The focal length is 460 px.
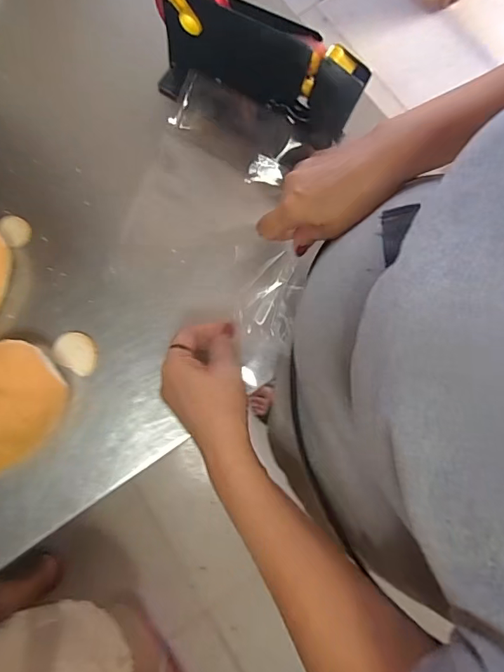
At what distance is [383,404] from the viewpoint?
22.5 centimetres

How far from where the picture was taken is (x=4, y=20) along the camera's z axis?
47.2 cm

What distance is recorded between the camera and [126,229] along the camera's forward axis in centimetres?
48.2

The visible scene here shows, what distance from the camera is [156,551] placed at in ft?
3.702

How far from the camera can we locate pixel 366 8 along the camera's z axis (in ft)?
4.196

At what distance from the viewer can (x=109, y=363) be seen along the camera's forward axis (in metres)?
0.467

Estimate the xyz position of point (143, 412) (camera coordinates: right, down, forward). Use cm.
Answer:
(-11.7, 7.0, 47.1)

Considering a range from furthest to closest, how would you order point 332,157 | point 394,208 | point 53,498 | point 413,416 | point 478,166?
point 53,498 → point 332,157 → point 394,208 → point 478,166 → point 413,416

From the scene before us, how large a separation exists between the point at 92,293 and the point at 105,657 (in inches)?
22.59

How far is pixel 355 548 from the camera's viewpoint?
16.25 inches

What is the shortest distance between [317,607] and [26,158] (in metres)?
0.498

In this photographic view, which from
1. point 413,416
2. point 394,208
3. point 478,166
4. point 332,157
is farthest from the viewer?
point 332,157

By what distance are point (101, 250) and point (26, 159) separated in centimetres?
14.4

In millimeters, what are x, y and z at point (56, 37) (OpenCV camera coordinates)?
(-246, -376, 484)

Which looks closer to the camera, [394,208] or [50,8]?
[394,208]

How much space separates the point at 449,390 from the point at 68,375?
37.0 cm

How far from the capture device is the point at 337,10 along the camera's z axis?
4.164 feet

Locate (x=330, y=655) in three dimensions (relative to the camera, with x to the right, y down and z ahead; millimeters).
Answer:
(38, 173, 303)

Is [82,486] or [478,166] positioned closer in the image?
[478,166]

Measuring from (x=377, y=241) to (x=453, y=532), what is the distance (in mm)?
176

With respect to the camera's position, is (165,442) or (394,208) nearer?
(394,208)

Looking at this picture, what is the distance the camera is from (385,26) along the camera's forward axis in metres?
1.285

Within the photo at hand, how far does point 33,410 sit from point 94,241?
19.2cm
